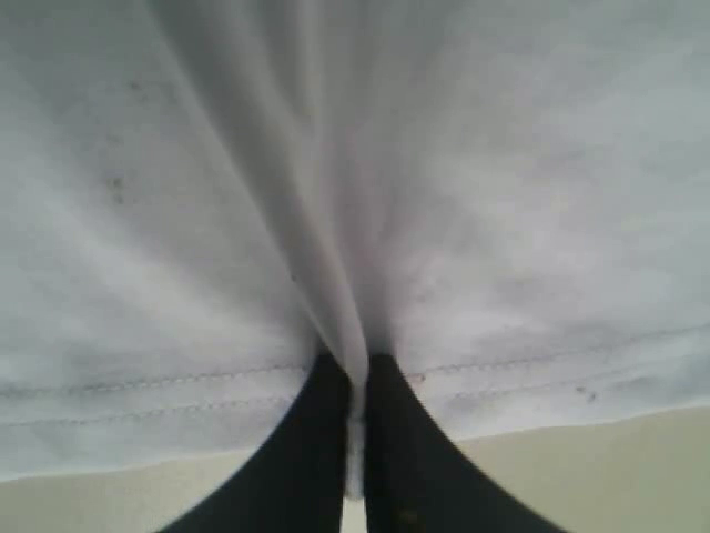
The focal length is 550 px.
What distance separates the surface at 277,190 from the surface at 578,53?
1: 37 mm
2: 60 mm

2

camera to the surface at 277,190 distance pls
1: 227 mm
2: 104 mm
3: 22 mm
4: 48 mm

2

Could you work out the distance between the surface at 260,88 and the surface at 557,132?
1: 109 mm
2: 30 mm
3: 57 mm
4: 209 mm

3

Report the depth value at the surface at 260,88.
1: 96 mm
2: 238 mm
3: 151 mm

1

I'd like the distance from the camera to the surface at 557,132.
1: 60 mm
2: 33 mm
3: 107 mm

3

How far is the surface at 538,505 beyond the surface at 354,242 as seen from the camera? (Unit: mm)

32 mm.

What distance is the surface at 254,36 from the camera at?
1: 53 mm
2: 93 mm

2

